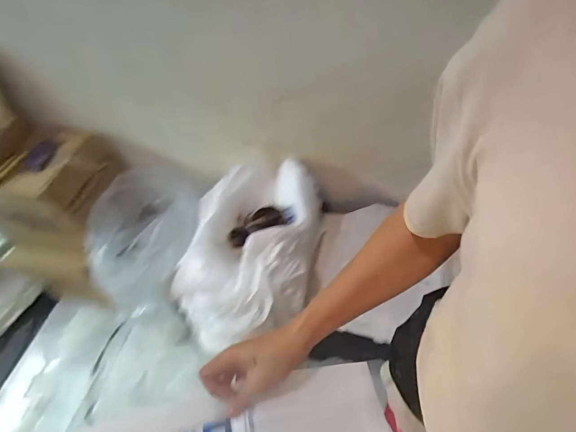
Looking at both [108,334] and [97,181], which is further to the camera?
[108,334]

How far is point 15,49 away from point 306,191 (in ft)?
3.205

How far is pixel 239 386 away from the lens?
45.2cm

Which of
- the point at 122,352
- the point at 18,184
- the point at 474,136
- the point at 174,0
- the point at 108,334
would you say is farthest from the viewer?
the point at 108,334

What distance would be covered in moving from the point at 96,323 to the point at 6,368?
322 mm

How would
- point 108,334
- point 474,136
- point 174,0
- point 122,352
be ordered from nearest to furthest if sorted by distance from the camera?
point 474,136 < point 174,0 < point 122,352 < point 108,334

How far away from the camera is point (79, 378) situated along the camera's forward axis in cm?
147.3

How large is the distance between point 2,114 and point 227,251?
0.940m

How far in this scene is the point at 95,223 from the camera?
132.6cm

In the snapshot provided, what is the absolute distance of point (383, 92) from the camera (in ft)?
2.626

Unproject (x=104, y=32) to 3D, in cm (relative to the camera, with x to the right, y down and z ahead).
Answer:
(-54.9, -55.6, 114.1)

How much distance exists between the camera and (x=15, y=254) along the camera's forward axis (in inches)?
55.72

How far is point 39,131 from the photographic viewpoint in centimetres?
132.9

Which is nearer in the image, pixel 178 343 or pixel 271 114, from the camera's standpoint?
pixel 271 114

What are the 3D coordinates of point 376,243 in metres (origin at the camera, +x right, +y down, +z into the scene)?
(0.112, 0.034, 0.435)

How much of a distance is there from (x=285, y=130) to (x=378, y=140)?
312 mm

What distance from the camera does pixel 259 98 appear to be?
105.1 cm

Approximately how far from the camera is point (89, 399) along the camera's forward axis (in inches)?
53.16

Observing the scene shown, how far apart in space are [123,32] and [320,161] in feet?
2.315

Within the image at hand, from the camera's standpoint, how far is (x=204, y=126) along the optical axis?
46.64 inches

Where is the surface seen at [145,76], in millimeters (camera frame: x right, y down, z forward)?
(-485, -483, 1288)

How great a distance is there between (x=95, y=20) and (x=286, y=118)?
609 millimetres

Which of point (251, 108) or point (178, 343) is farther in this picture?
point (178, 343)
